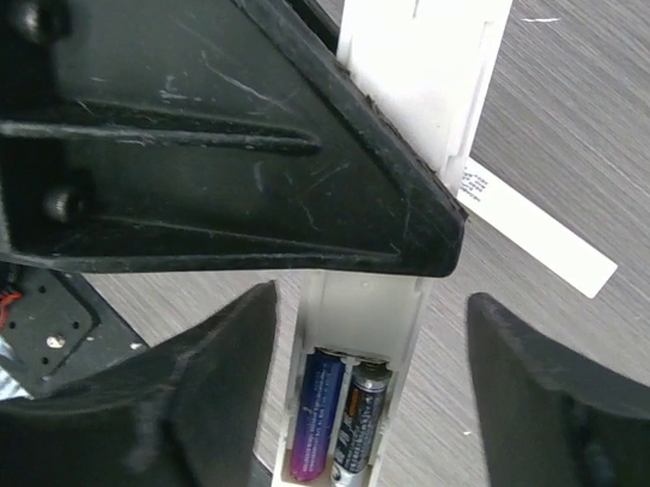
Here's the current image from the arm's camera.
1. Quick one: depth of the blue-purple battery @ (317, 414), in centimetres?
13.4
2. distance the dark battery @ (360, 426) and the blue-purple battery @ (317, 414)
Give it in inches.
0.5
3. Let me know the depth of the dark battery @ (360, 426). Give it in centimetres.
13.2
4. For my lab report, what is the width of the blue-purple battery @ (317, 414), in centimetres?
1.0
